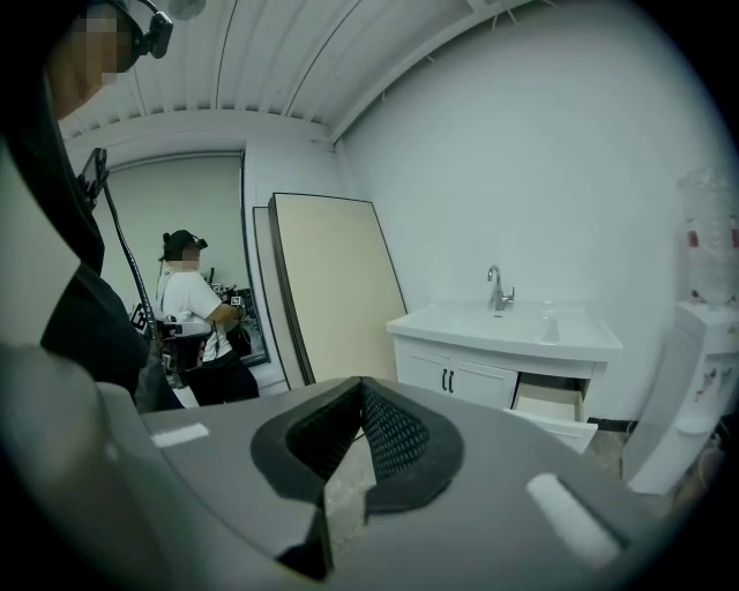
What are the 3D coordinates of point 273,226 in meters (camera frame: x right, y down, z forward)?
(-0.700, -0.493, 1.199)

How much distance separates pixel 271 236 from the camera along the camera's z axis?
4.291 ft

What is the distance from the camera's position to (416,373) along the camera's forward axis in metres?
0.910

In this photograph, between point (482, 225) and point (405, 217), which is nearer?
point (482, 225)

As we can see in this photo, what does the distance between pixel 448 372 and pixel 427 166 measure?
1.362 m

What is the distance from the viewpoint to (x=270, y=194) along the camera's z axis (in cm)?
138.3

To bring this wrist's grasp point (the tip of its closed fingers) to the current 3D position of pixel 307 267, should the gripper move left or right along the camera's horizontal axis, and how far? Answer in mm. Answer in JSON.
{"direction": "left", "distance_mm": 371}

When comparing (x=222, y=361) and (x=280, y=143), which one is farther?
(x=280, y=143)

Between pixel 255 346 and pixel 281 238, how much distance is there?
1090mm

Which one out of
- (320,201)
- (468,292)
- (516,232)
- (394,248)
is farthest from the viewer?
(394,248)

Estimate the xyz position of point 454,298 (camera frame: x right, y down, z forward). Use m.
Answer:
(0.633, 0.049, 1.161)

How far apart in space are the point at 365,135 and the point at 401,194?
2.915 feet

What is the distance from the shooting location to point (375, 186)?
1534mm

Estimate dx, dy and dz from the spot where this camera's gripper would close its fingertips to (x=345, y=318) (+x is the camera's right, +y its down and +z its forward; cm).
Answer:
(-12.5, 12.8, 107.1)

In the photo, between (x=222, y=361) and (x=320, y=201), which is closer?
(x=222, y=361)

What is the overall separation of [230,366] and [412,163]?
193.8 cm

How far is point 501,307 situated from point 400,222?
100.4 centimetres

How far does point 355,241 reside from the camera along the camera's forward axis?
1373 millimetres

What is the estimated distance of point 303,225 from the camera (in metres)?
1.155

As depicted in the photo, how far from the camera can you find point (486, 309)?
0.957 metres

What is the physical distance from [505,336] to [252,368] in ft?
6.181

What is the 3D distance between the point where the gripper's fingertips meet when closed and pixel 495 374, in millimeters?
765

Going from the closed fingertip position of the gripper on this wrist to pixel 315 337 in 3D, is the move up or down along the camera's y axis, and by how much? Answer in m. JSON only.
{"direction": "down", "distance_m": 0.232}

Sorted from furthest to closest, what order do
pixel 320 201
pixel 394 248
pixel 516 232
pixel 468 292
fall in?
pixel 394 248 > pixel 320 201 > pixel 468 292 > pixel 516 232

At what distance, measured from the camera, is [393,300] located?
1.447m

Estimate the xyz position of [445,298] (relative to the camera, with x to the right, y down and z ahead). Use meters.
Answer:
(0.588, 0.051, 1.220)

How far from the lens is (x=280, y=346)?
1259mm
